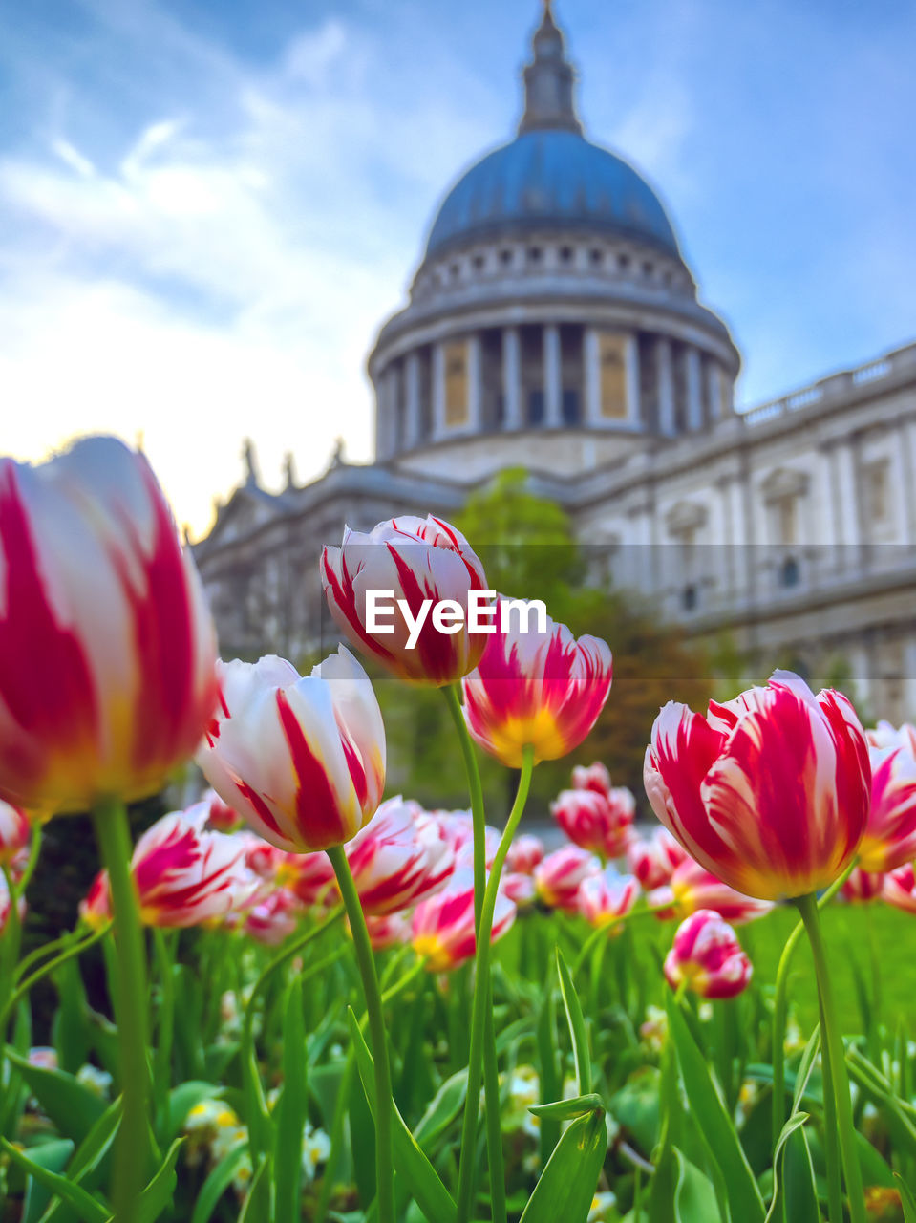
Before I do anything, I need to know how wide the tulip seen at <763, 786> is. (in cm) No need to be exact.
~6 centimetres
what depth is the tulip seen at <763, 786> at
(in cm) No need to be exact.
~46 centimetres
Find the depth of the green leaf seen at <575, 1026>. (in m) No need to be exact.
~0.55 metres
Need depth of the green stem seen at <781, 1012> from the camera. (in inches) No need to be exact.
~23 inches
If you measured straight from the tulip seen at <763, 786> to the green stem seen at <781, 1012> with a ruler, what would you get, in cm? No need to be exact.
~14 centimetres
